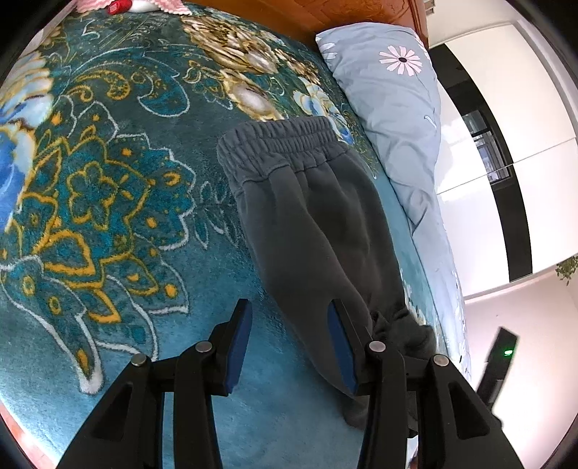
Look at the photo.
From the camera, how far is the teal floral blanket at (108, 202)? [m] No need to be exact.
About 0.09 m.
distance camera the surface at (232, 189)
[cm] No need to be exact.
About 13 cm.
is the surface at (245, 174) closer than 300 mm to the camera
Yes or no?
Yes.
